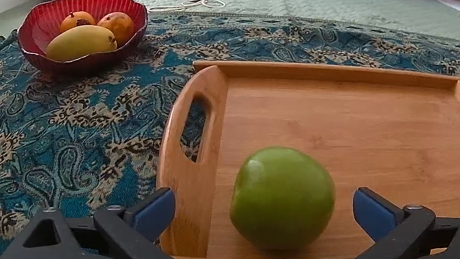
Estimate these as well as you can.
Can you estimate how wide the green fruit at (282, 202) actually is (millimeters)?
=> 51
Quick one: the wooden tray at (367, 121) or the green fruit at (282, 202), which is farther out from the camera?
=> wooden tray
